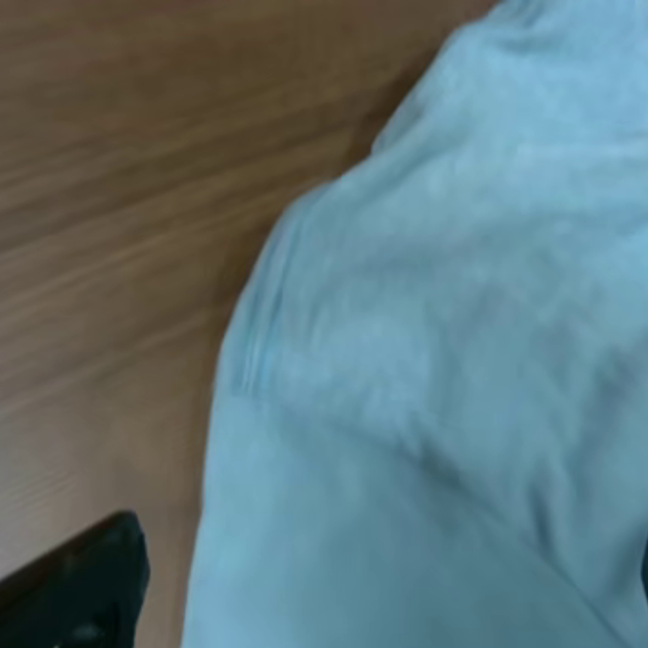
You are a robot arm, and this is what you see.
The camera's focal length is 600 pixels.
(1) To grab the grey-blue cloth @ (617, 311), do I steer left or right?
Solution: right
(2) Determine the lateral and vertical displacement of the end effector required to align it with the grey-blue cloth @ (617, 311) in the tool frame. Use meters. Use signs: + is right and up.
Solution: (0.088, -0.026)
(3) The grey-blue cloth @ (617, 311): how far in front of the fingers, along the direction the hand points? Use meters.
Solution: 0.149
